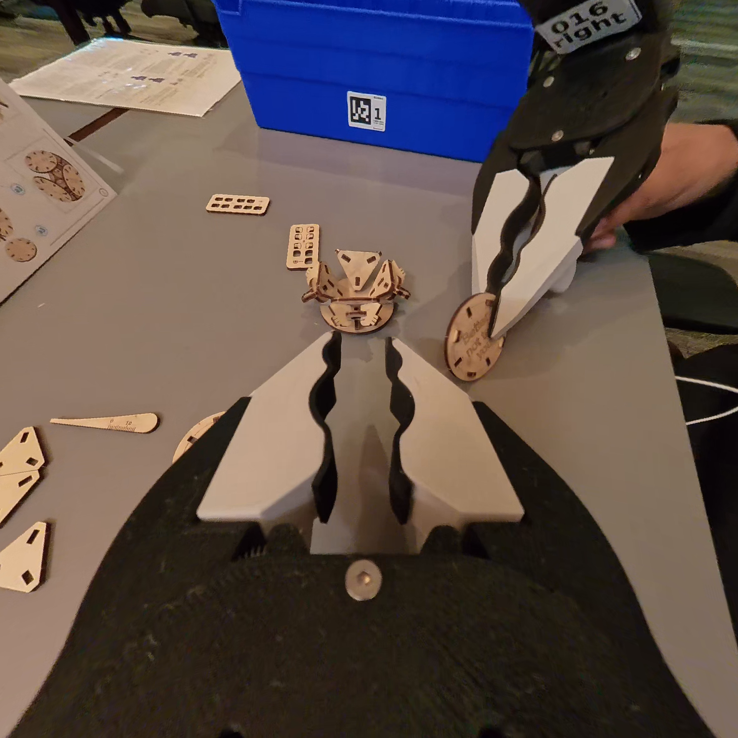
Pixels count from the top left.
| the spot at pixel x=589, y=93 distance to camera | 6.5 inches |
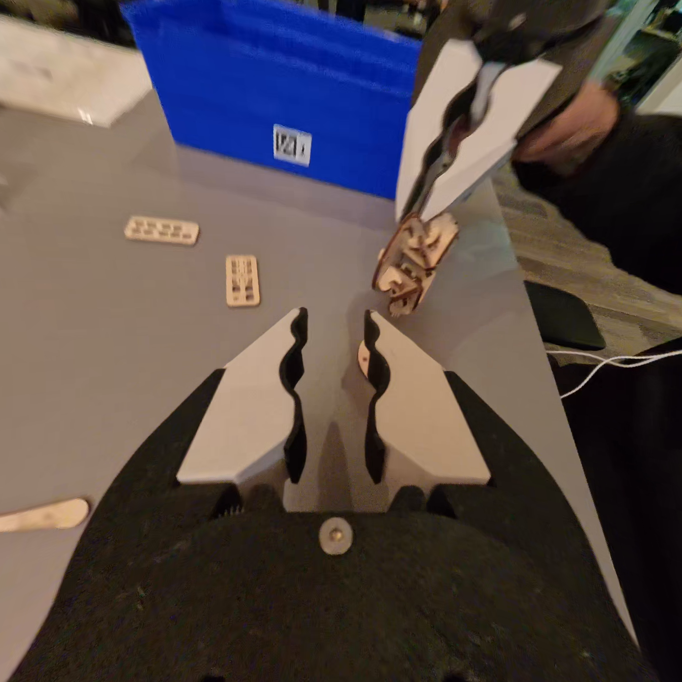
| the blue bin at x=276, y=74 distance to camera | 10.0 inches |
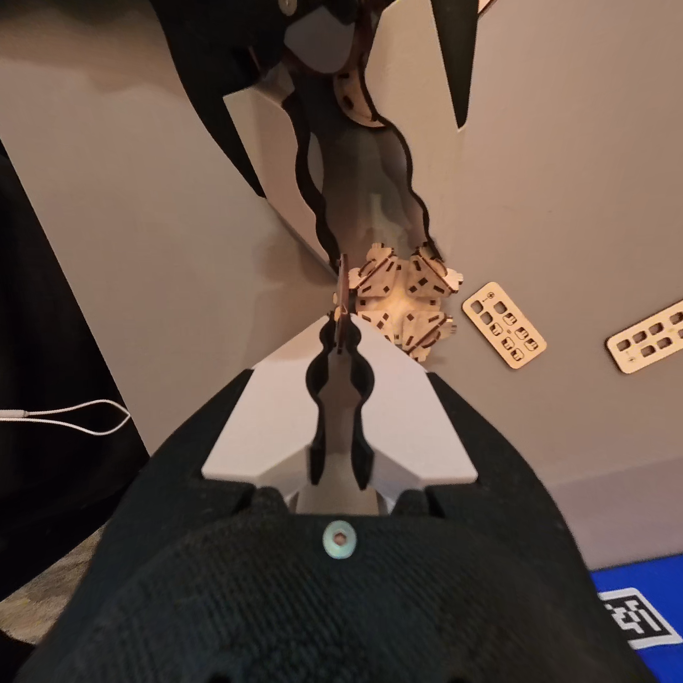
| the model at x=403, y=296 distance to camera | 6.8 inches |
